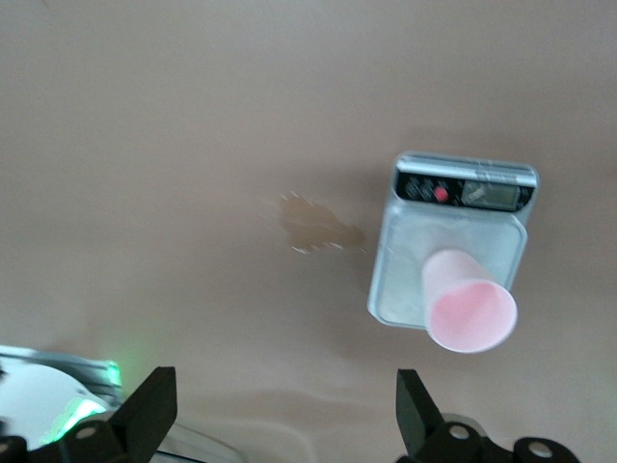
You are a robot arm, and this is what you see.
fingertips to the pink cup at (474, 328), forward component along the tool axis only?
179 mm

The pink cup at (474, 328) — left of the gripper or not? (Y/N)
N

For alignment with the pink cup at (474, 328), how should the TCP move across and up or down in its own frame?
right 162 mm; down 40 mm

